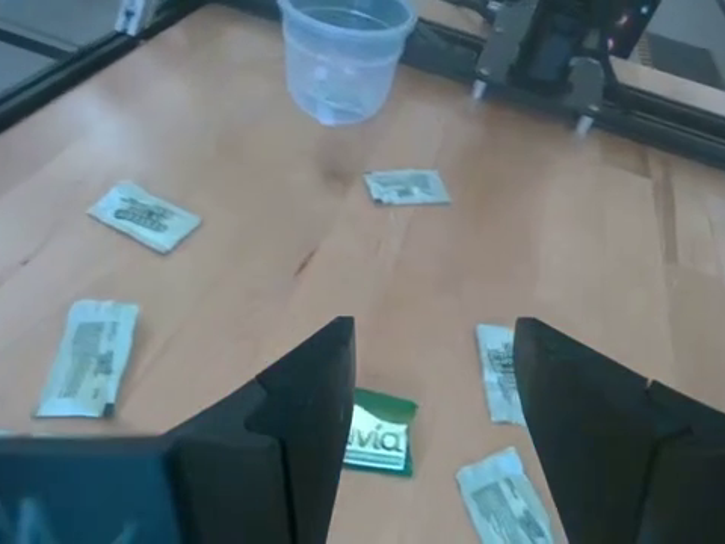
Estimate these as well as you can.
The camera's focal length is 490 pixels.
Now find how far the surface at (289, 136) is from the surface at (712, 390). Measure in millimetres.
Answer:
338
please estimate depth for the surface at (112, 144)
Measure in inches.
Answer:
14.0
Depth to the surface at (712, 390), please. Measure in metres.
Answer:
0.287
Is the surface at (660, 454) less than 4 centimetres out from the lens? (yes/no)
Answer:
No
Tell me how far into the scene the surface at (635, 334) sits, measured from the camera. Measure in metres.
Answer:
0.307
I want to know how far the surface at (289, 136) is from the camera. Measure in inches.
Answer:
15.3
